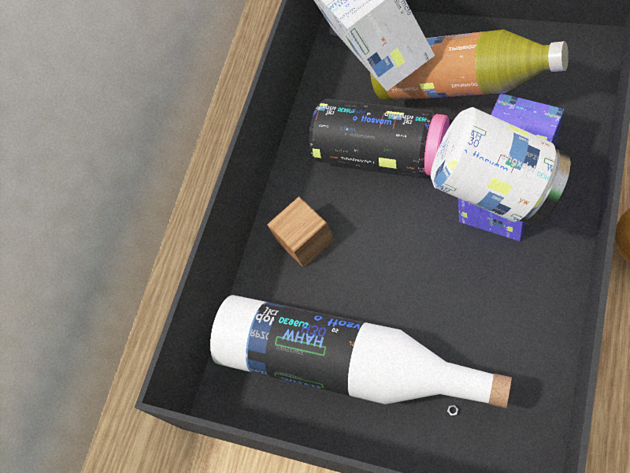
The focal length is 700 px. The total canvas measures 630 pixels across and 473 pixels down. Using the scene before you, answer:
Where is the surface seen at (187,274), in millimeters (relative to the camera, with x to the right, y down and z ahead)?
(-129, 39, 715)

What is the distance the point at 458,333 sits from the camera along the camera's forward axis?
0.752 metres

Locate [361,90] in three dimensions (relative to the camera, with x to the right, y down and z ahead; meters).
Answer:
(0.060, -0.188, 0.909)

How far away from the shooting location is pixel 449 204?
2.681ft

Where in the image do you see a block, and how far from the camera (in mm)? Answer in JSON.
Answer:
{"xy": [301, 232], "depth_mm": 786}

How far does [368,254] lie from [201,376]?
234 millimetres

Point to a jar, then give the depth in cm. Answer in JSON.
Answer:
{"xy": [500, 168], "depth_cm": 63.7}

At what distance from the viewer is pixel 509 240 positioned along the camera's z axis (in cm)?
78.4

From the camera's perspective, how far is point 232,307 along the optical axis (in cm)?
73.9

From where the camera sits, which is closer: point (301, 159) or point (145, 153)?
point (301, 159)

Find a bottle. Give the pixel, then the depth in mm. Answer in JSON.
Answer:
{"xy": [476, 66], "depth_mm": 751}

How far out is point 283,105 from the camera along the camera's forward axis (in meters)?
0.888

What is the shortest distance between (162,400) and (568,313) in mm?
429

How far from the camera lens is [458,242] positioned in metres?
0.795

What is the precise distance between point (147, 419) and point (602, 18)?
721 mm

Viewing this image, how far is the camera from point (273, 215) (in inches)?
33.81

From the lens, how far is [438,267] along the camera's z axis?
788 mm

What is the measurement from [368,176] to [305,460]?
0.342m

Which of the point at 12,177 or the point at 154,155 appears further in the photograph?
the point at 154,155

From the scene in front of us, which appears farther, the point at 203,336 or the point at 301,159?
the point at 301,159
